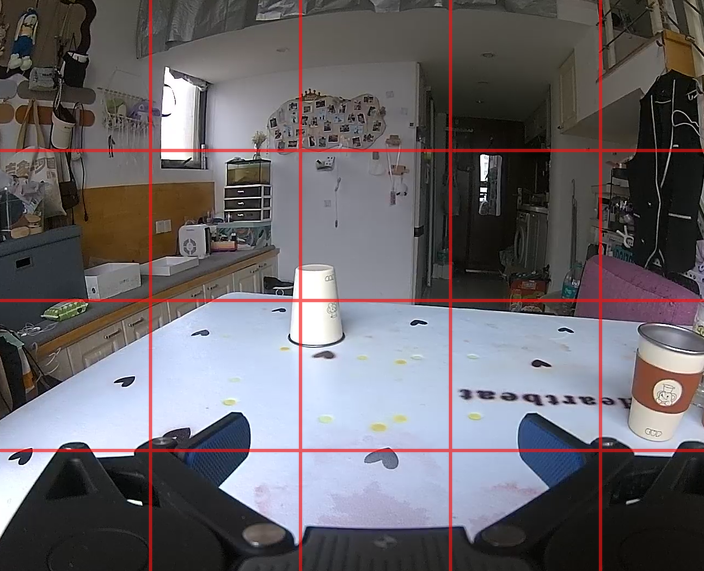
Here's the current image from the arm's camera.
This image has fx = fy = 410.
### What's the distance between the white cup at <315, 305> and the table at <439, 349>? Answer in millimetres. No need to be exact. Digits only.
178

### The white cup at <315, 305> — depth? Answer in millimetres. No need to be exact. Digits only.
546

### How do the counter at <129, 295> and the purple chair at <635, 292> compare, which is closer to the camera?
purple chair

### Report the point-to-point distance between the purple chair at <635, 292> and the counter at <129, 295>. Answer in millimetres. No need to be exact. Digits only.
1988

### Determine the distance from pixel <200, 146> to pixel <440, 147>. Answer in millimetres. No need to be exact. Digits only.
2571

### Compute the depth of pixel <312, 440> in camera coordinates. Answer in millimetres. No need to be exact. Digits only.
336

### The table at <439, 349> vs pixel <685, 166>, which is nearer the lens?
table at <439, 349>

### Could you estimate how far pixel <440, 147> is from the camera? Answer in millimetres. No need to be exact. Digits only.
4296

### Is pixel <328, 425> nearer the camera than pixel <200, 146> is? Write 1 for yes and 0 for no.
1

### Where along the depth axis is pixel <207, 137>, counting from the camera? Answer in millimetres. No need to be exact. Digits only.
3074

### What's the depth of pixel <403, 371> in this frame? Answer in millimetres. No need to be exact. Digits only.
472

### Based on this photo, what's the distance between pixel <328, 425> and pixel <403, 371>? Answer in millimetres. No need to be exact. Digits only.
141

